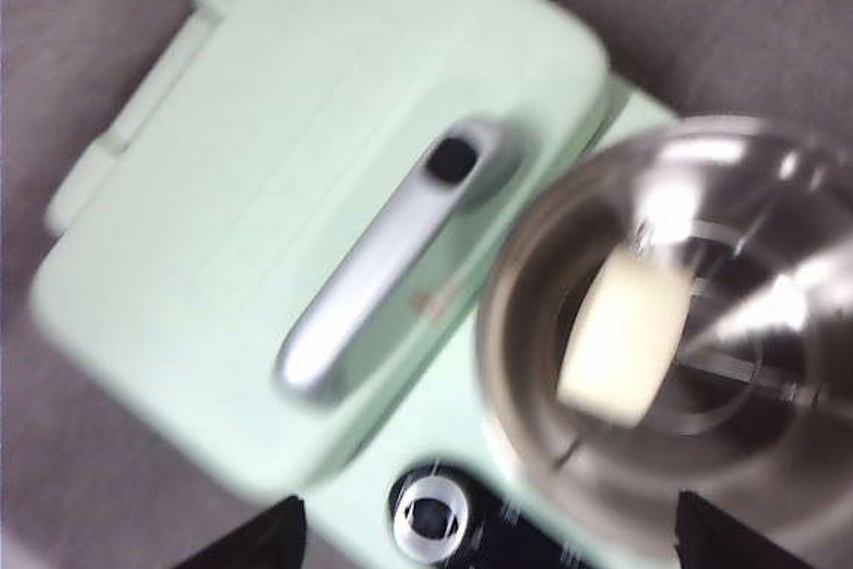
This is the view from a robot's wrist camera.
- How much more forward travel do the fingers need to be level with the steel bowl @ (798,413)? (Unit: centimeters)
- Along the tool axis, the steel bowl @ (798,413) sits beyond the tool tip by 11.6 centimeters.
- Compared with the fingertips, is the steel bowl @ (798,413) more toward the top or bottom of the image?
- The steel bowl @ (798,413) is nearer the top of the image than the fingertips.
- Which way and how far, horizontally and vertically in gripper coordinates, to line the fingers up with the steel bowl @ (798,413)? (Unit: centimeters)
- The alignment correction needed for the steel bowl @ (798,413) in the end effector's frame is 11.2 centimeters to the right and 3.6 centimeters down.
